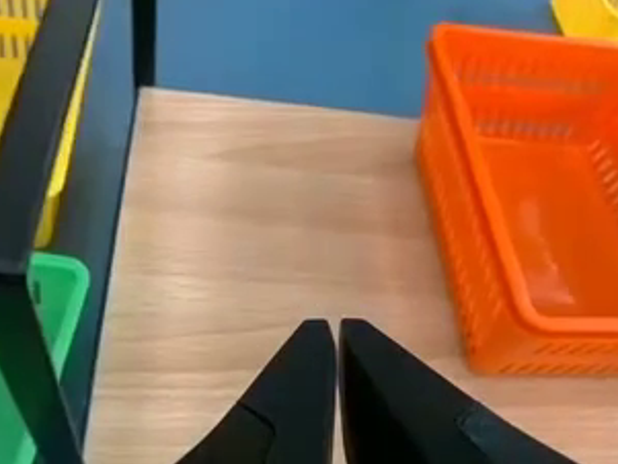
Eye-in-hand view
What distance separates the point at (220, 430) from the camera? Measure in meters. approximately 0.069 m
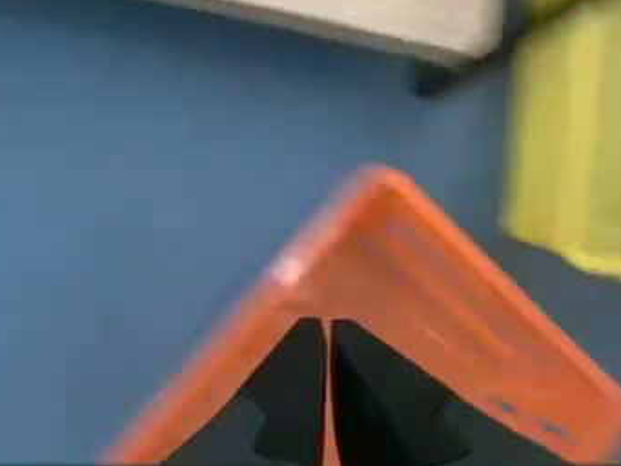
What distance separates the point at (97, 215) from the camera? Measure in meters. approximately 0.203 m
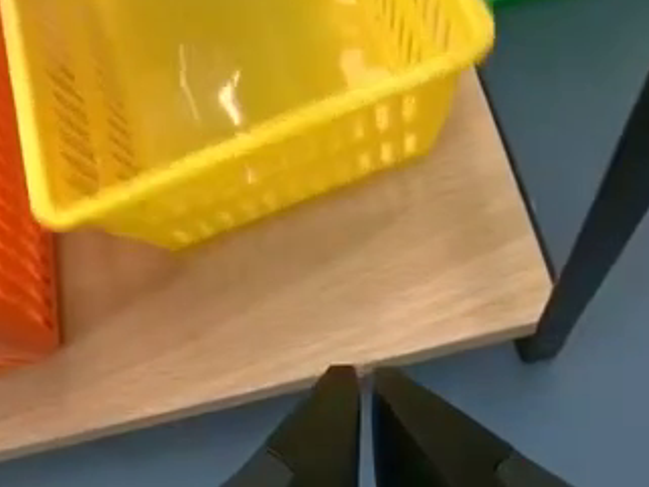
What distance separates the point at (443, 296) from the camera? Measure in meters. approximately 0.183 m
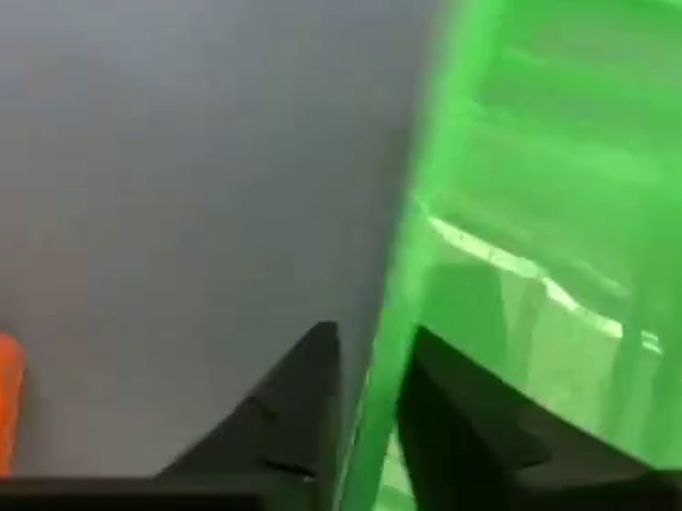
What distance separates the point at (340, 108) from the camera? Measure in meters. approximately 0.129 m
